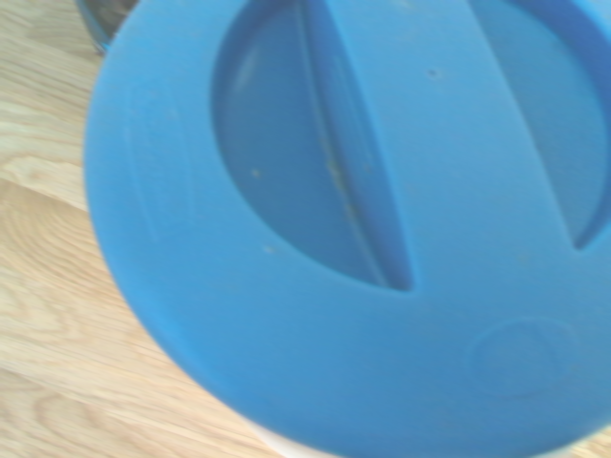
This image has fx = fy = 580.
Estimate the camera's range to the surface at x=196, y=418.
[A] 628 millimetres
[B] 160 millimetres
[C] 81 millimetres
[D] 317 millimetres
D
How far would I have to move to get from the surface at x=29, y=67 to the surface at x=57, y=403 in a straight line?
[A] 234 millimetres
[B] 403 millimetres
A
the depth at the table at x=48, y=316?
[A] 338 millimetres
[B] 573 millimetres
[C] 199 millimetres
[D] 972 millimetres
A
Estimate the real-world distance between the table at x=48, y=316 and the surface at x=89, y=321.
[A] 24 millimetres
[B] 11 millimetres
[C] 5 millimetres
A
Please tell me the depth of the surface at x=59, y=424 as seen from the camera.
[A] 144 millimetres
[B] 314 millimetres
B
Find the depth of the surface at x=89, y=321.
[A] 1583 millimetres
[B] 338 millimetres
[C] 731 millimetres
B
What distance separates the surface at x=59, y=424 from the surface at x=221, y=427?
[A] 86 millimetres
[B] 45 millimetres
A
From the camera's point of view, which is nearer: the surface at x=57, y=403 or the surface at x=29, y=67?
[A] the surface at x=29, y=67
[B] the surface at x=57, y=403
B
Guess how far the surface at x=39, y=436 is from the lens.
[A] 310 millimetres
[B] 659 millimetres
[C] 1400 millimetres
A
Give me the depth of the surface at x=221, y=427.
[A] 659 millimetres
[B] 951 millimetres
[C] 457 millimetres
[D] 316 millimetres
D
